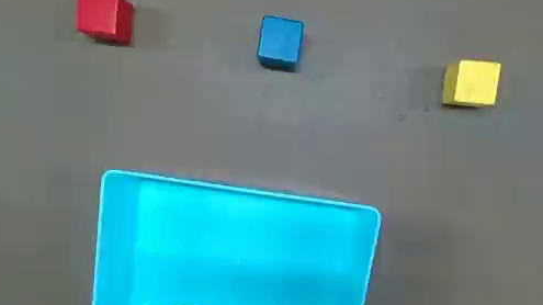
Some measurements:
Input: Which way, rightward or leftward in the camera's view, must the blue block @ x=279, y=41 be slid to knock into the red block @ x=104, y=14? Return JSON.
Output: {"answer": "leftward"}
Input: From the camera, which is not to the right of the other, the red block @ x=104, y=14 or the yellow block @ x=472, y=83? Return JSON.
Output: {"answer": "the red block"}
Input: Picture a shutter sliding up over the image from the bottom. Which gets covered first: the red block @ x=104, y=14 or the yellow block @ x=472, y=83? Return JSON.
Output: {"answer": "the yellow block"}
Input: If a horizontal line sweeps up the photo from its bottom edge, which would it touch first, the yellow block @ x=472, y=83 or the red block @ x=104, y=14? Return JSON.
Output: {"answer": "the yellow block"}
